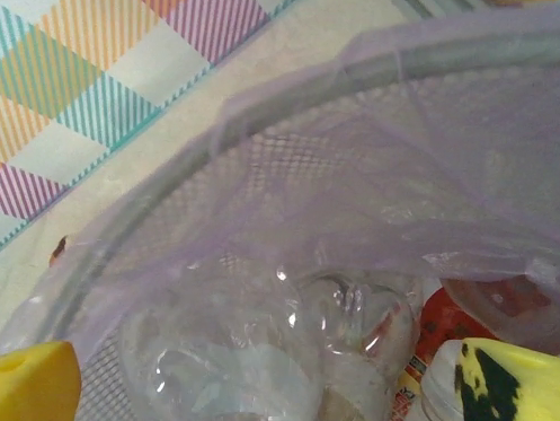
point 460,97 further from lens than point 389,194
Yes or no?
No.
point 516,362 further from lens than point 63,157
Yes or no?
No.
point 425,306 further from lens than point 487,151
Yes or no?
Yes.
